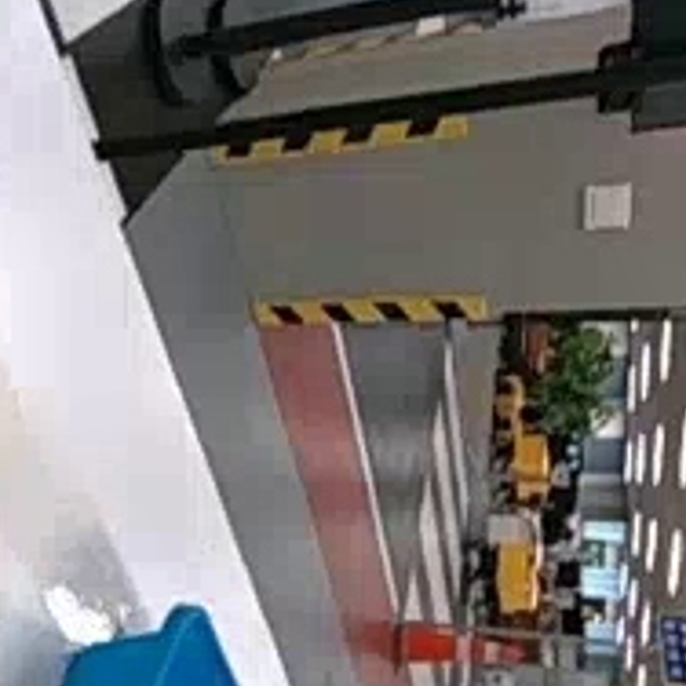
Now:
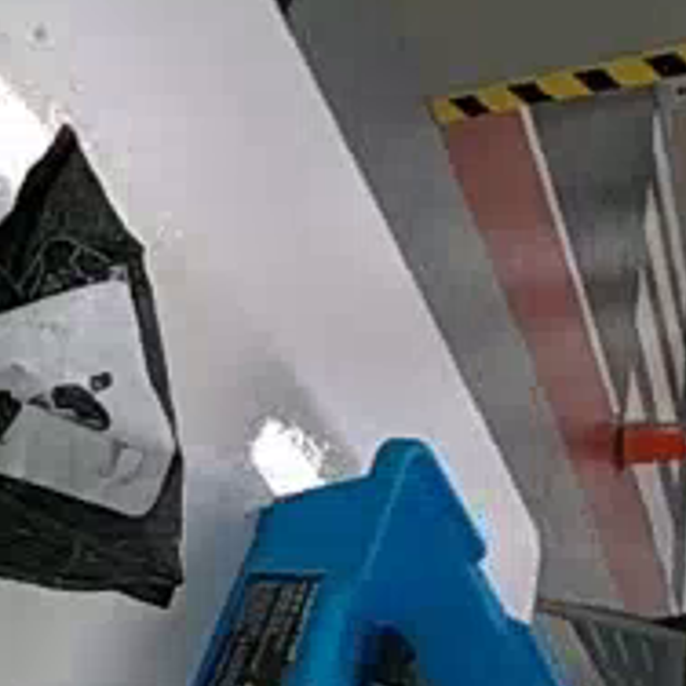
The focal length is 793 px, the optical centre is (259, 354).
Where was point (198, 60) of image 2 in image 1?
[76, 314]
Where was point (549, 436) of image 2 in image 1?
[334, 632]
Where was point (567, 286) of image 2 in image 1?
[360, 487]
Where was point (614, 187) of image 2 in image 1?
[410, 398]
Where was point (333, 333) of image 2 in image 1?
[145, 519]
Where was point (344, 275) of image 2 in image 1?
[159, 474]
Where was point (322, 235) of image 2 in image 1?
[147, 442]
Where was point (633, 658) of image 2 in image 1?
out of view
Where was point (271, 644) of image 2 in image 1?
out of view
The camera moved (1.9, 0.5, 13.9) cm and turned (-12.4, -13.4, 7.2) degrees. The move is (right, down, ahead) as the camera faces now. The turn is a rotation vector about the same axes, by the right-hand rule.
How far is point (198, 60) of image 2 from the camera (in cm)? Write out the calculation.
Match in image 1: (76, 314)
Lens distortion: small
Corrected for the turn = (76, 314) rotated by (12.4, 13.4, -7.2) degrees = (248, 153)
Parallax in y = 153 - 60 = 93 px
Pixels from centre = 153 - 354 = -201 px
Depth = (focal length * move down - pixels from centre * move ahead) / parallax = (793 * 0.5 - (-201) * 13.9) / 93 = (396.5 - (-2793.9)) / 93 = 3190.4 / 93 = 34.3 cm
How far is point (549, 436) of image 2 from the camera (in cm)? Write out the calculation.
Match in image 1: (334, 632)
Lens distortion: small
Corrected for the turn = (334, 632) rotated by (12.4, 13.4, -7.2) degrees = (545, 437)
Parallax in x = 545 - 549 = -4 px, too small to triangulate
Depth by eye: about 361.1 cm
